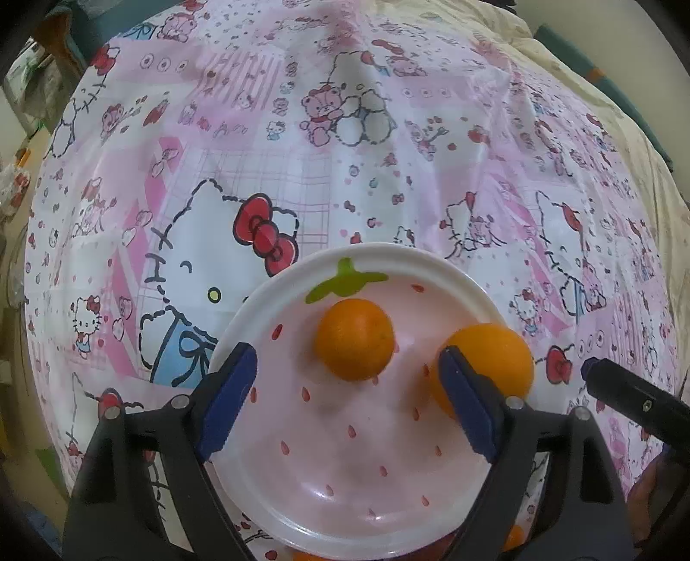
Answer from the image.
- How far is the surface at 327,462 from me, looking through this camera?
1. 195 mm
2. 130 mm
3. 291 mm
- 2. 130 mm
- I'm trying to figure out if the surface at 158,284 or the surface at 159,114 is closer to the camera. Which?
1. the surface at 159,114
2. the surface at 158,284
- 2. the surface at 158,284
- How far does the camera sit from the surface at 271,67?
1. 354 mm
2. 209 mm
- 2. 209 mm
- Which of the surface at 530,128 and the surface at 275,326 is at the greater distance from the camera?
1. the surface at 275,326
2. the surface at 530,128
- 2. the surface at 530,128
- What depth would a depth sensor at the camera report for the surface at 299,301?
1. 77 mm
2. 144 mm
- 2. 144 mm
